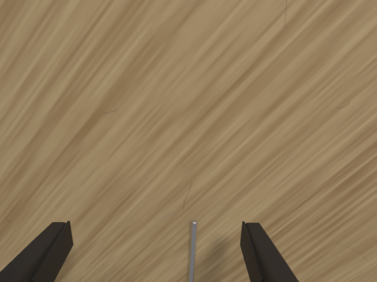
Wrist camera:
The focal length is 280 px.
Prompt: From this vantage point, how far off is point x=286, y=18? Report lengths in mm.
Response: 112

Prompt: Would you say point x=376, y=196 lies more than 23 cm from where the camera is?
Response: No

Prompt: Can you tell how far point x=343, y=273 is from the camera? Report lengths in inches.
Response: 6.3

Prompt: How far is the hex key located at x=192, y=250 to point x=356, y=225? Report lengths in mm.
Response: 88

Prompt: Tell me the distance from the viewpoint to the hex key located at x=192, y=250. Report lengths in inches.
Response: 6.0

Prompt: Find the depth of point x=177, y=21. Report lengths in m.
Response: 0.113

